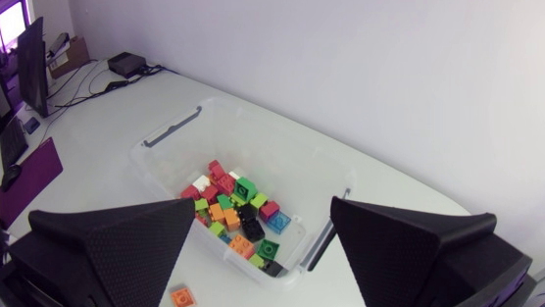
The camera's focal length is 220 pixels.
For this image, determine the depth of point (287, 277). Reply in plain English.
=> Somewhere near 0.187m.
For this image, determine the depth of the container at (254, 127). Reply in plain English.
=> Somewhere near 0.354m.
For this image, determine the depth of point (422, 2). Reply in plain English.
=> Somewhere near 0.278m.
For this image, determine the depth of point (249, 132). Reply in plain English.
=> Somewhere near 0.365m.
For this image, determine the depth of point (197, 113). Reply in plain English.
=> Somewhere near 0.367m.
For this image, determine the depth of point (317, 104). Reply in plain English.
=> Somewhere near 0.576m.
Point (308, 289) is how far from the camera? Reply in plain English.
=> I'd estimate 0.325m.
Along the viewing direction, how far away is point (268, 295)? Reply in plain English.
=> 0.316m or so.
